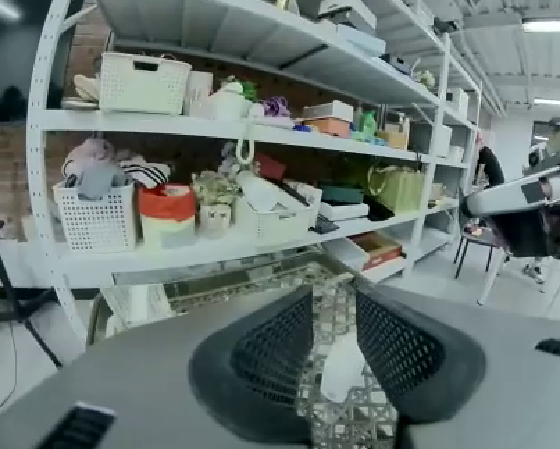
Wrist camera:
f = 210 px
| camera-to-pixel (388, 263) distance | 1.45 m |
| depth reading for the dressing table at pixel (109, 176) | not in frame |
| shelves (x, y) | (246, 128) |
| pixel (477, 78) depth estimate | 1.77 m |
